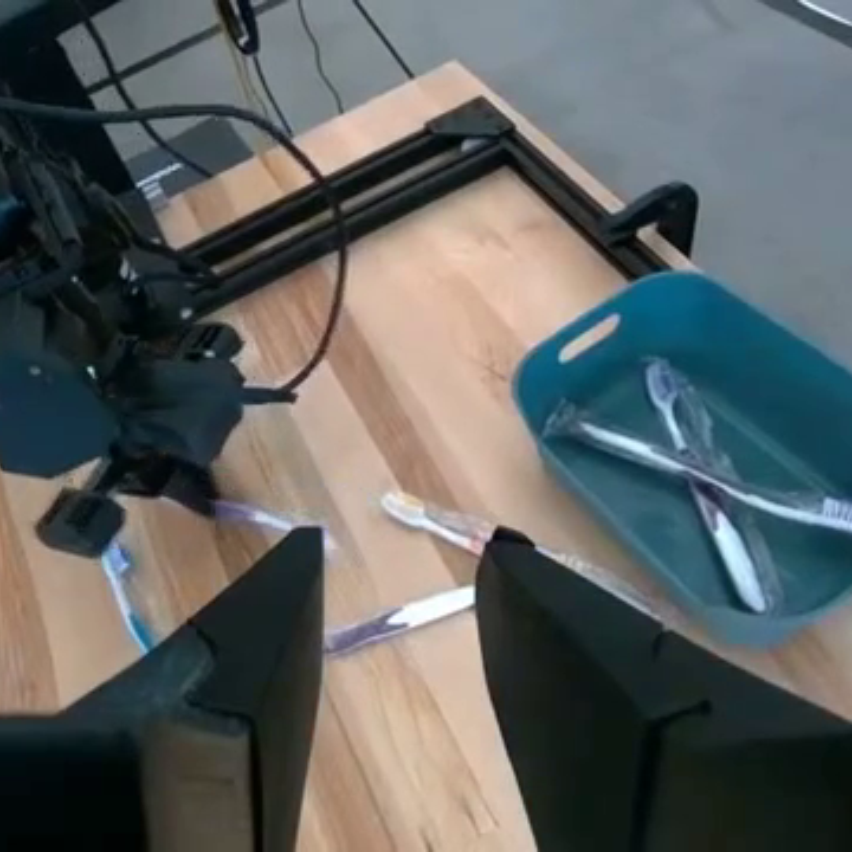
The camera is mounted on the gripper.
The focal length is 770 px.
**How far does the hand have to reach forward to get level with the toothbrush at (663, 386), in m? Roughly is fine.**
Around 0.38 m to go.

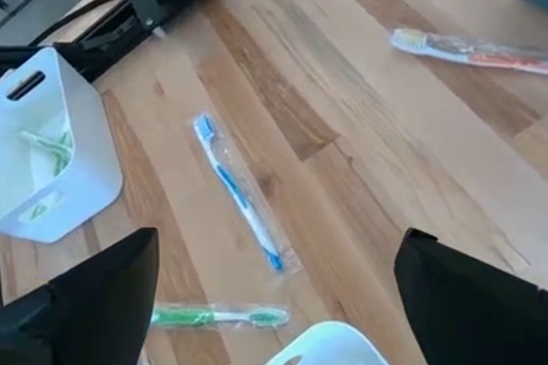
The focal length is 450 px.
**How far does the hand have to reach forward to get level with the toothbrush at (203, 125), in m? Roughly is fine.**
Around 0.36 m to go.

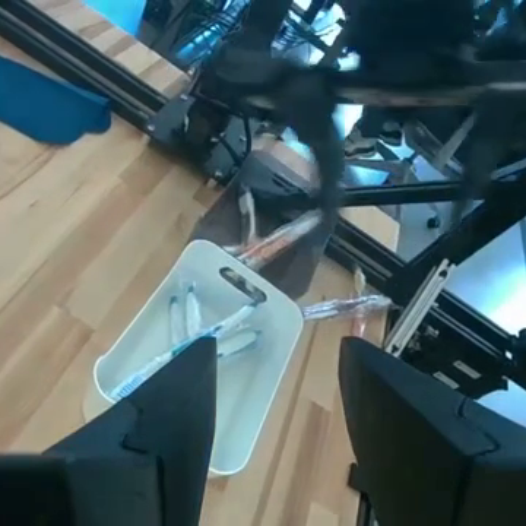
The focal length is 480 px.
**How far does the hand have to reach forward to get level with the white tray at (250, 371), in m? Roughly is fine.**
Around 0.33 m to go.

